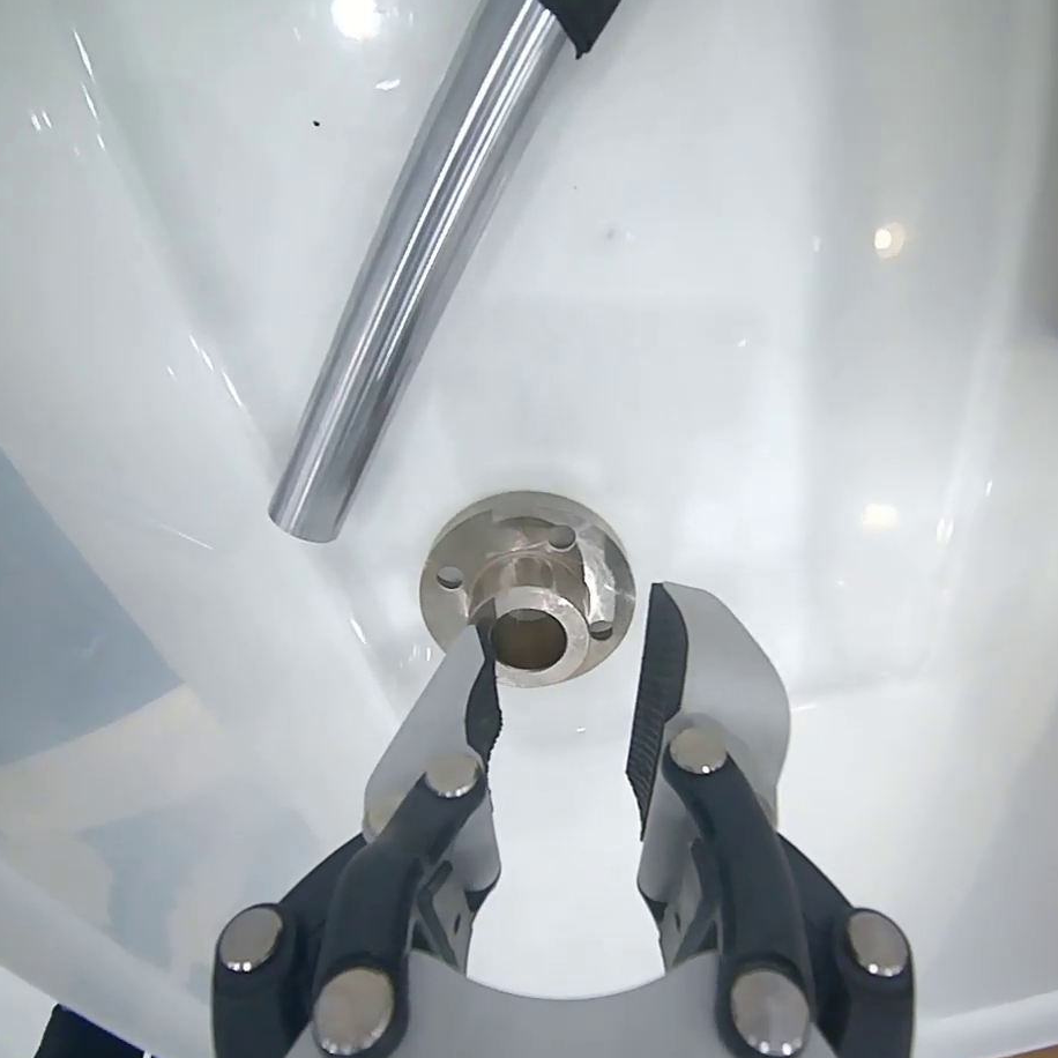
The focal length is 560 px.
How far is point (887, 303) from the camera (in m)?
0.122
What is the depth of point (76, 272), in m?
0.107
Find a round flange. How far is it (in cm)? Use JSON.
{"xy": [535, 568], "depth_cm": 13.0}
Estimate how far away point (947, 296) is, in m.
0.121
